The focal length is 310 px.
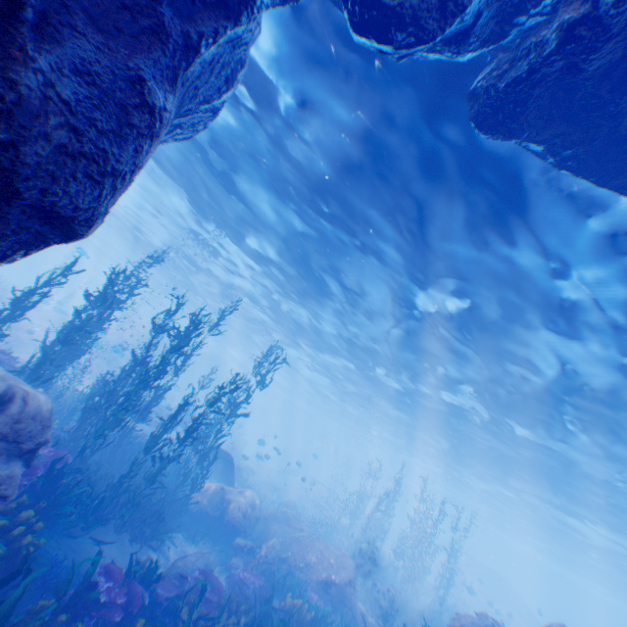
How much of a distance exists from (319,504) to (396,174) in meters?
34.5

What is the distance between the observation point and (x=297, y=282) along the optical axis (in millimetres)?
19625

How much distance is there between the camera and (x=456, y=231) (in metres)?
10.3

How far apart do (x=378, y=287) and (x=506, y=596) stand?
50895 millimetres

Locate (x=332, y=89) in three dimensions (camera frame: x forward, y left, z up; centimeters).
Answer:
(875, -53, 625)

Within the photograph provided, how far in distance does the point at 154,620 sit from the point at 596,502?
92.4ft

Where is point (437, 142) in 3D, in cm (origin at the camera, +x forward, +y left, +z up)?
(837, -331, 456)

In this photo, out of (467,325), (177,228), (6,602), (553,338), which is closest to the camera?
(6,602)

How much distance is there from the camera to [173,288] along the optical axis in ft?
132

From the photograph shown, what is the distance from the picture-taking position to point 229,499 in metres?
14.2

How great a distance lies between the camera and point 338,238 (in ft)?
45.6

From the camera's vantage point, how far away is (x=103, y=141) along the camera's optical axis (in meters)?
3.22

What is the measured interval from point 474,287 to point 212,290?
25.5 m

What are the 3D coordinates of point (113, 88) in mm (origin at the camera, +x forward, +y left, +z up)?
(3232, 2066, 2318)

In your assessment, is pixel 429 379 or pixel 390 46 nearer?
pixel 390 46

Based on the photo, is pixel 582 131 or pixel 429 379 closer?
pixel 582 131

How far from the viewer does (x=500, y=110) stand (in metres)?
5.70

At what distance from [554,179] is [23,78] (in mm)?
9695

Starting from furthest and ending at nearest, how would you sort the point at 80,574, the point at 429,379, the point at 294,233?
the point at 429,379 > the point at 294,233 > the point at 80,574

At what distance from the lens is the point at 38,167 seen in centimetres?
272

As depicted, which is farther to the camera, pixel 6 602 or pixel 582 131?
pixel 582 131

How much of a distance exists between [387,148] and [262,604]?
14.2 metres

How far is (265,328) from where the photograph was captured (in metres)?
31.9
